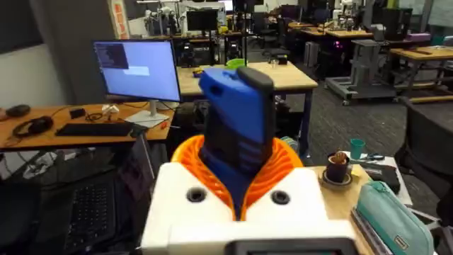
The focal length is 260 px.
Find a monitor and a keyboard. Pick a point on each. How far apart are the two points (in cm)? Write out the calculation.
Monitor: pixel (138, 71), depth ≈ 160.3 cm
Keyboard: pixel (93, 130), depth ≈ 160.6 cm
Offset in the image plane ≈ 46.5 cm
Depth offset = 160.6 - 160.3 = 0.3 cm
Straight-line distance = √(offset in the image plane² + depth offset²) = √(46.5² + 0.3²) = 46.5 cm
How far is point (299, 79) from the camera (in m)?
2.45
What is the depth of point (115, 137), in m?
1.54
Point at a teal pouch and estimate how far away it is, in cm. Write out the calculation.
Location: (393, 212)
Edges: (379, 236), (408, 209)
Size in pixels = √((408 - 379)² + (236 - 209)²) = 40 px
True size ≈ 10.4 cm
Depth = focal length · true size / size in pixels = 260 · 10.4 / 40 = 67.6 cm
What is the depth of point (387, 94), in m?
3.84
